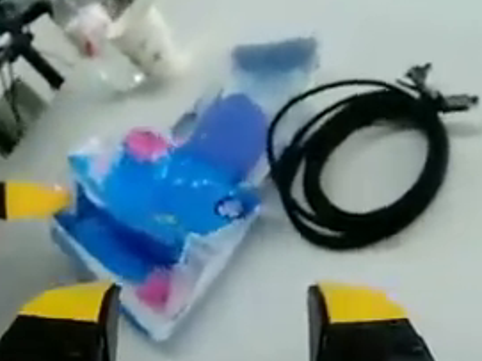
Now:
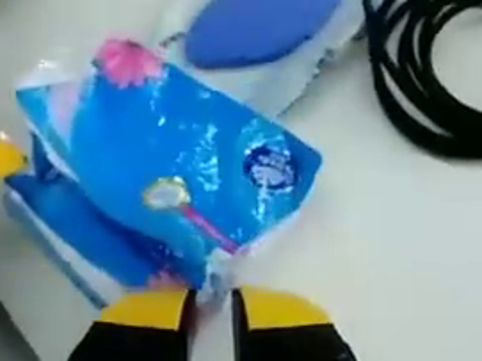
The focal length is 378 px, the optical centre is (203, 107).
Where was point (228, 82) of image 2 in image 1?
hidden
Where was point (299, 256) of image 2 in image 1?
[238, 332]
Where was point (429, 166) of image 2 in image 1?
[325, 258]
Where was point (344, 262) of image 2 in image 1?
[267, 332]
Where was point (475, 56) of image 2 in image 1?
[363, 168]
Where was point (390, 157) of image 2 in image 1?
[297, 257]
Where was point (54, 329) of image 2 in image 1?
out of view
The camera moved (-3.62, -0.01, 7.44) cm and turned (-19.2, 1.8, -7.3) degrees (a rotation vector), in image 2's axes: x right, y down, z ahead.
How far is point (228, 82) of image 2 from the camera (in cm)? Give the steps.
Same point in image 1: hidden, so can't triangulate
Depth: about 18.8 cm
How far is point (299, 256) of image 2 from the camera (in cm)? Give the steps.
Same point in image 1: (238, 332)
Lens distortion: too large to triangulate
Depth: about 13.5 cm
